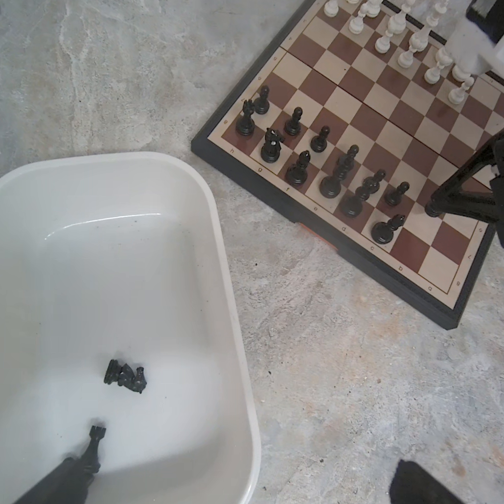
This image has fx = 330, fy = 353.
To centre the white plastic tub located at 99,267 in a zoomed-in view, which direction should the image itself be dragged, right or left?

right

Which vertical rule-of-thirds line is the black pawn located at 383,230 farther from: right or left?

left

Which answer, left or right, is the true side of the gripper where the black pawn located at 383,230 sits in the camera view?

right

